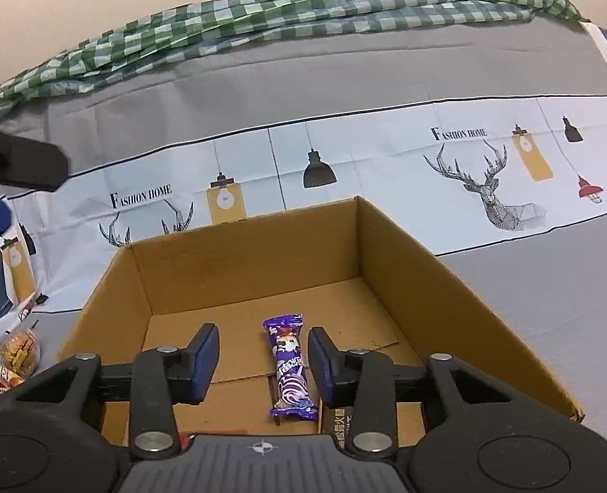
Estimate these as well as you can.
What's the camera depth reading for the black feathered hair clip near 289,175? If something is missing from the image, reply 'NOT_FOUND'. NOT_FOUND
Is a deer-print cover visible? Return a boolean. True
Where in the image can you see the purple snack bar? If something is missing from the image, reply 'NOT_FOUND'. 289,370
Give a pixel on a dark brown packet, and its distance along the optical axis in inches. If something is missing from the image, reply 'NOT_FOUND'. 338,421, 9.6 inches
